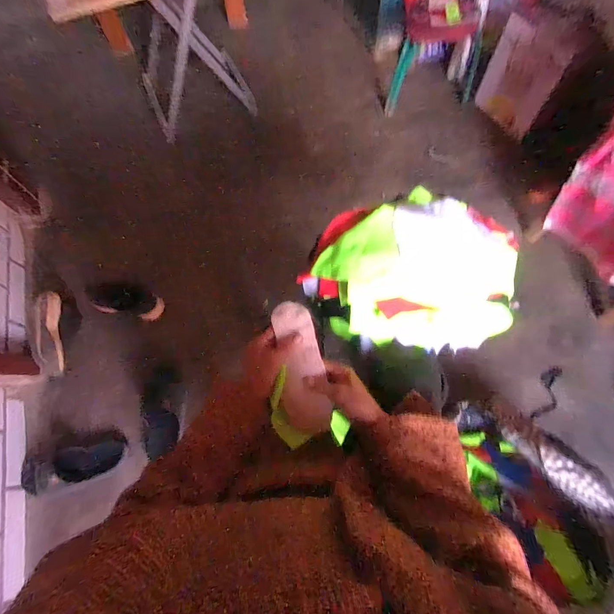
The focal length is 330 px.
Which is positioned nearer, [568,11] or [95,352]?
[95,352]

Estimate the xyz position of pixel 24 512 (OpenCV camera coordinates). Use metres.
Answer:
(-0.730, 0.531, 0.807)

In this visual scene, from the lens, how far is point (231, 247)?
1.44 meters

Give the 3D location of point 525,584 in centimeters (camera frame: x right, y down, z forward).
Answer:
(21.6, 27.6, 32.5)

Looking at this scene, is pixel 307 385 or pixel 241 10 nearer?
pixel 307 385

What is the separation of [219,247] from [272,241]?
243mm

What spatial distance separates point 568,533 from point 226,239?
138.1 centimetres

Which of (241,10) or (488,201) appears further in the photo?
(241,10)

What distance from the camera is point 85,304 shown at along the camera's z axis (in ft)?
3.32

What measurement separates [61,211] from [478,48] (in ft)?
5.38

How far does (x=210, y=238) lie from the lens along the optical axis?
1.41 metres

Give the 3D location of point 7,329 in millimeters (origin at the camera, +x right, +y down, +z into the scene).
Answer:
(-906, 70, 963)

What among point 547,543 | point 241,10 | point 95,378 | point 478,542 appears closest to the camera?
point 478,542

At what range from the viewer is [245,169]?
60.40 inches

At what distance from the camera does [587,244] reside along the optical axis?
0.92m

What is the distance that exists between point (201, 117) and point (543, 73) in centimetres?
125.2

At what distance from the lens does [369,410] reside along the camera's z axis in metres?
0.48

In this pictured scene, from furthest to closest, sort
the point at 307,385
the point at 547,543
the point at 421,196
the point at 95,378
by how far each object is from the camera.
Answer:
the point at 95,378
the point at 547,543
the point at 421,196
the point at 307,385

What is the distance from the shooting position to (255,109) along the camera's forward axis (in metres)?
1.45

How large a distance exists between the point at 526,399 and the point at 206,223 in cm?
134.1

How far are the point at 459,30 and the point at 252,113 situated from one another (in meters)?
0.84

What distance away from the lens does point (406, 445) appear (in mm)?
437

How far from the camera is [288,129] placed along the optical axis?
5.075 feet
